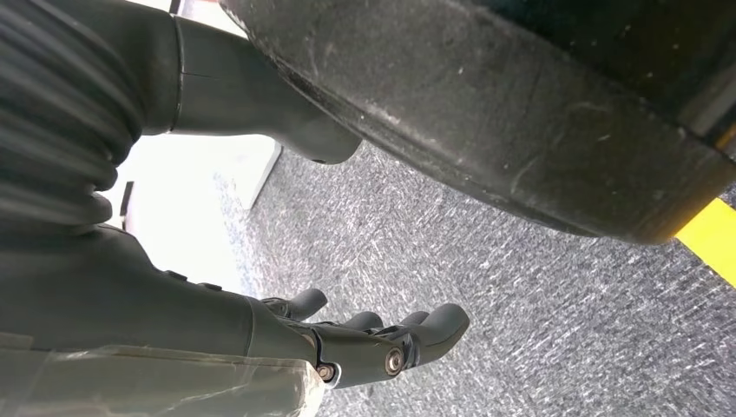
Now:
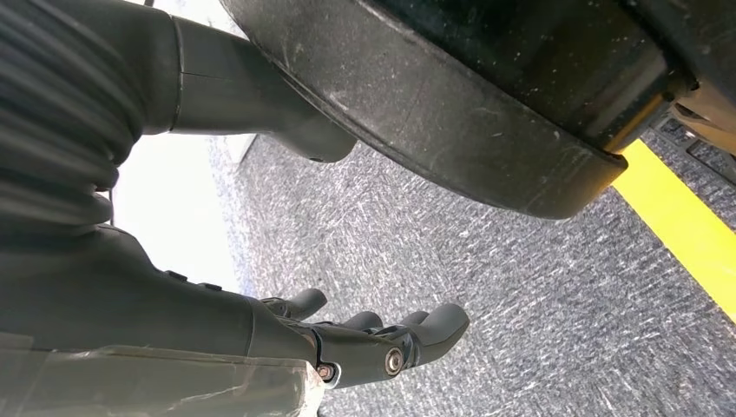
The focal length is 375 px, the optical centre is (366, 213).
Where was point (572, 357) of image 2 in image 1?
[618, 392]
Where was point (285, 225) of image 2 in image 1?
[299, 268]
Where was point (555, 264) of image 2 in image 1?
[585, 290]
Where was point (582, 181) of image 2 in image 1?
[701, 193]
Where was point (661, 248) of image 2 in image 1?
[701, 265]
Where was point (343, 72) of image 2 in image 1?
[390, 73]
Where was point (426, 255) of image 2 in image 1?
[447, 290]
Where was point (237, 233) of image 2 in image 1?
[251, 279]
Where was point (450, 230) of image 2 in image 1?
[469, 262]
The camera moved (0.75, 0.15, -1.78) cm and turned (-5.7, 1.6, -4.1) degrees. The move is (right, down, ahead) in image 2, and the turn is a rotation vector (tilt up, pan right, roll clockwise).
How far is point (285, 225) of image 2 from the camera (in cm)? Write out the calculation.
Match in image 1: (299, 268)
Lens distortion: small
Without the rotation = (299, 268) rotated by (5.7, -1.6, 4.1) degrees = (286, 225)
Shift in x = 286 − 285 = 1 px, too small to triangulate
Depth ≈ 125.7 cm
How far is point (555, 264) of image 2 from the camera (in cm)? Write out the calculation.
Match in image 1: (585, 290)
Lens distortion: small
Without the rotation = (585, 290) rotated by (5.7, -1.6, 4.1) degrees = (563, 265)
Shift in x = 563 − 555 = 8 px, too small to triangulate
Depth ≈ 67.8 cm
